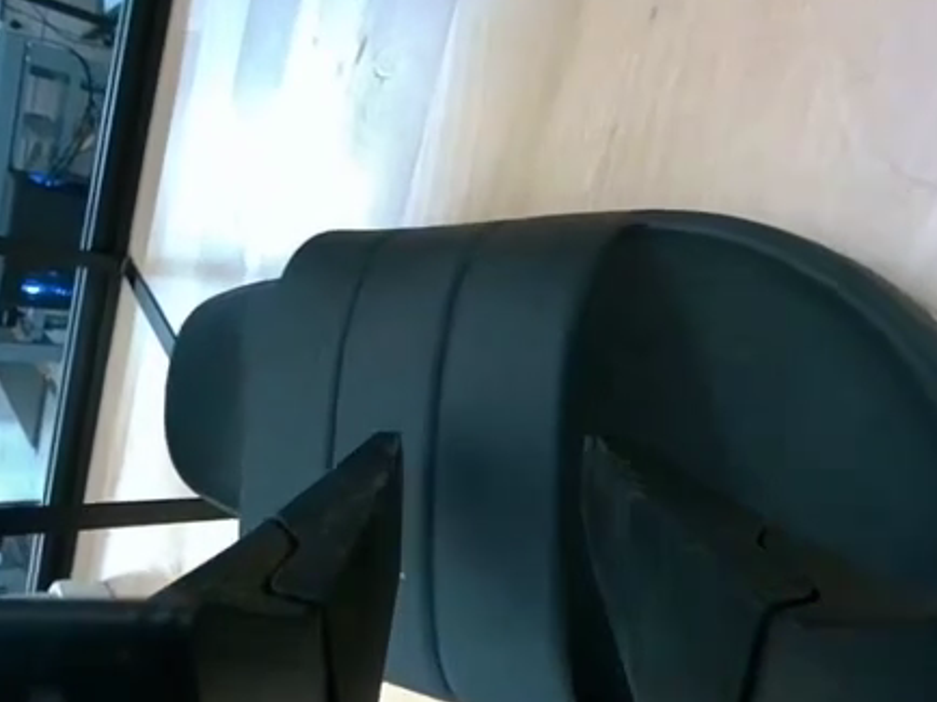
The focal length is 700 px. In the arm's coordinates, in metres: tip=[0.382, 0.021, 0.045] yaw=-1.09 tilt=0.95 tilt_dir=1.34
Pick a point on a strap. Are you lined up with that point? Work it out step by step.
Strap: at (495, 383)
Going straight down, the gripper lands at: (476, 469)
Gap right in the picture ≈ 0.005 m
Gap up in the picture ≈ 0.013 m
Picture right, in the arm's axes = (cos(yaw), sin(yaw)) = (cos(-1.09), sin(-1.09)) = (0.462, -0.887)
Picture up, in the arm's axes = (-sin(yaw), cos(yaw)) = (0.887, 0.462)
Move = gap right × picture right + gap up × picture up = 0.005 × (0.462, -0.887) + 0.013 × (0.887, 0.462) = (0.014, 0.002) m
Goal = tip + move = (0.382, 0.021) + (0.014, 0.002) = (0.396, 0.023) m
Length of the move = √(0.014² + 0.002²) = 0.014 m
Lined up (within 0.02 m)? 0.014 < 0.02, so yes
